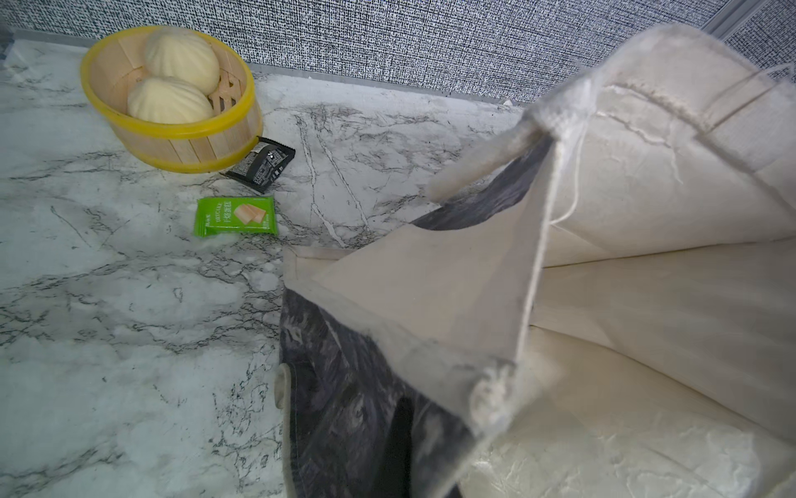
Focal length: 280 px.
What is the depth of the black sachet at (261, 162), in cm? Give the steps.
Actual size: about 7.0 cm
Edge pixels: (242, 183), (279, 143)
Size in pixels = sqrt((279 - 242)^2 + (183 - 143)^2) = 54 px
Depth = focal length * actual size / size in pixels = 280 * 7.0 / 54 = 36.3 cm
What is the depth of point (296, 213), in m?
0.355
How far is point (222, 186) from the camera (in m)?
0.343
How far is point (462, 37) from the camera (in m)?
0.504
